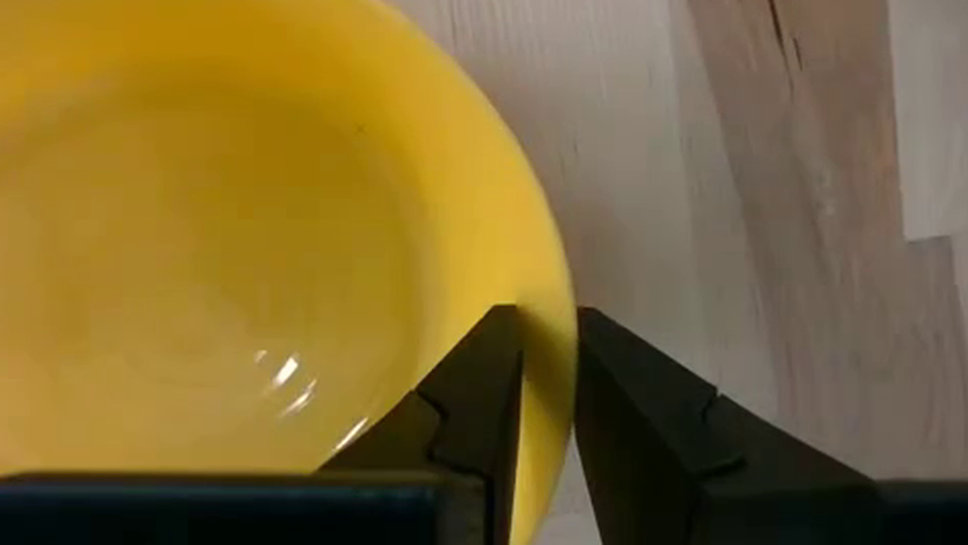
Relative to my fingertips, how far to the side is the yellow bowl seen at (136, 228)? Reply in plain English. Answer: Roughly 79 mm to the left for the yellow bowl seen at (136, 228).
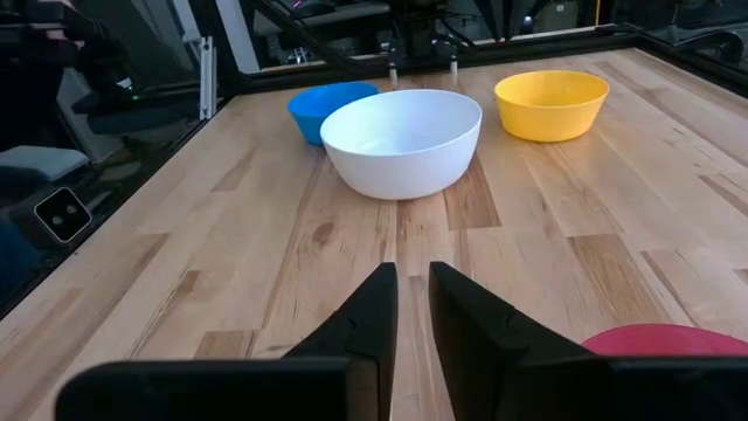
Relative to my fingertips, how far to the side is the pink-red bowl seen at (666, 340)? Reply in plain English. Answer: Roughly 120 mm to the right for the pink-red bowl seen at (666, 340).
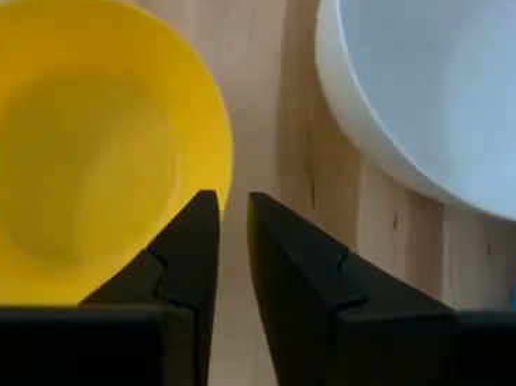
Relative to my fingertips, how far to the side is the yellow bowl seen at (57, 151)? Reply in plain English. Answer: Roughly 74 mm to the left for the yellow bowl seen at (57, 151).
